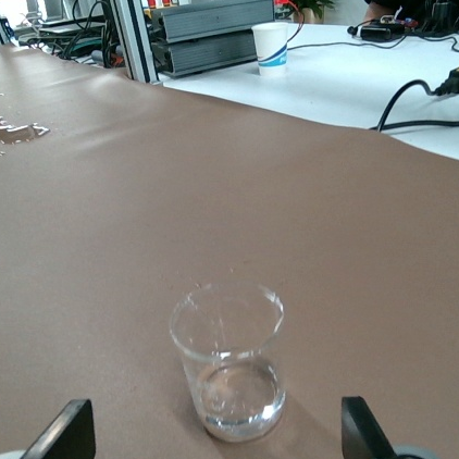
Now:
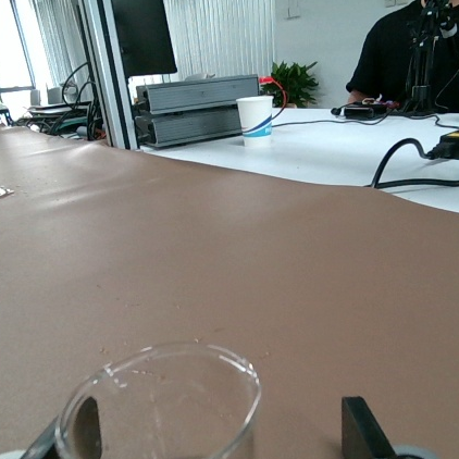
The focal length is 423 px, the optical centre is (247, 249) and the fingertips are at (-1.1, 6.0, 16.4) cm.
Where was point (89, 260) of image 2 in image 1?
[135, 201]
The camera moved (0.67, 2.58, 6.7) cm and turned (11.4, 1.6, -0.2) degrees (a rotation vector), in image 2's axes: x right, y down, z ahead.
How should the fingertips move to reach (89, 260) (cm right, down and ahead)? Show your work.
Same point in image 1: (135, 201)
Lens distortion: small
Corrected for the turn = (135, 201) rotated by (-11.4, -1.6, 0.2) degrees = (123, 285)
Parallax in x = 123 - 89 = 34 px
Pixels from centre = 123 - 247 = -124 px
Depth = (focal length * move right - pixels from centre * move ahead) / parallax = (423 * 0.67 - (-124) * 6.7) / 34 = (283.41 - (-830.8)) / 34 = 1114.21 / 34 = 32.8 cm
Right of the camera = (x - centre x) * depth / focal length = (89 - 247) * 32.8 / 423 = -12.3 cm
Down from the camera = (y - centre y) * depth / focal length = (260 - 249) * 32.8 / 423 = 0.9 cm
Offset = (right, down, depth) - fingertips = (-12.3, 0.9, 32.8) - (-1.1, 6.0, 16.4) = (-11.2, -5.1, 16.4) cm
Between the fingers? no
